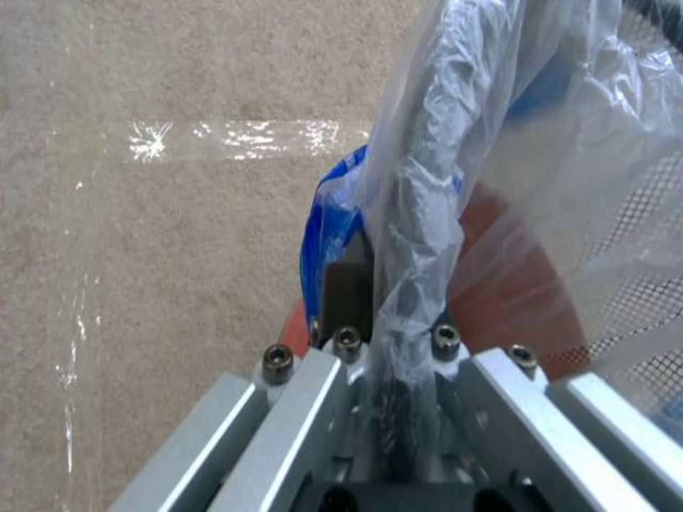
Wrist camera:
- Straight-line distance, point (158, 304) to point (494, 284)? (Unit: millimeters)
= 312
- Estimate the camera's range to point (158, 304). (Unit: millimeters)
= 350
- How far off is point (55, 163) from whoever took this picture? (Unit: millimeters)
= 359
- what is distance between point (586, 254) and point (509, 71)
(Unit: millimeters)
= 105
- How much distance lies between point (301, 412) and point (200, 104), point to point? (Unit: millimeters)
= 426
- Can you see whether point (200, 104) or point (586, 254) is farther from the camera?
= point (200, 104)
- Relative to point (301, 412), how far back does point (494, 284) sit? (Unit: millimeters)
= 121
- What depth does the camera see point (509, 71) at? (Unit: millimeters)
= 118
